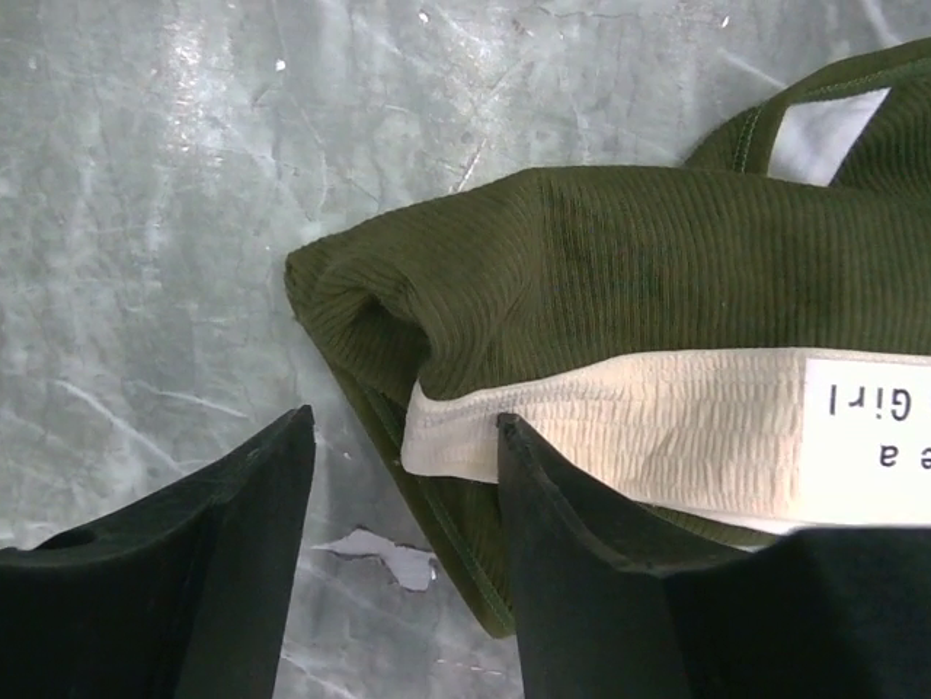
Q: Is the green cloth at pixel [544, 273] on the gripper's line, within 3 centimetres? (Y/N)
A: N
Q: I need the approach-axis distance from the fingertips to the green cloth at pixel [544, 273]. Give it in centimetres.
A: ~1.7 centimetres
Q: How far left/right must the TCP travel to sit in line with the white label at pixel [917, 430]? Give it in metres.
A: Right by 0.108 metres
